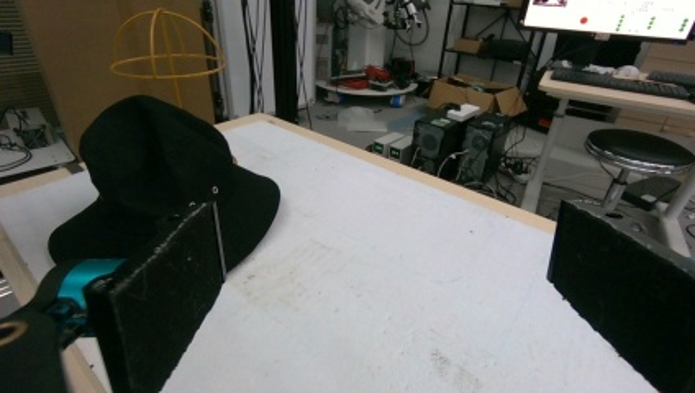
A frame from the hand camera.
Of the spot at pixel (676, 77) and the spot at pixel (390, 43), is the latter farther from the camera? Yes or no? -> yes
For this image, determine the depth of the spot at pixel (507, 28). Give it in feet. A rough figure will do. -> 10
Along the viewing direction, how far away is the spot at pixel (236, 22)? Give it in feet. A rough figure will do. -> 7
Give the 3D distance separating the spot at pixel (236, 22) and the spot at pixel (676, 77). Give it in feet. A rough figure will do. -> 7
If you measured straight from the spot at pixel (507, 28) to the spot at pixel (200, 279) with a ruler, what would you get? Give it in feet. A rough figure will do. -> 12
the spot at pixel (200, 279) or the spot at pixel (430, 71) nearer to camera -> spot at pixel (200, 279)
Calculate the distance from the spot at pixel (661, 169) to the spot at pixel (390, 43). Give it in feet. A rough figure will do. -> 10
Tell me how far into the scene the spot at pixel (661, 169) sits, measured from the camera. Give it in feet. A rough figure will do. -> 4
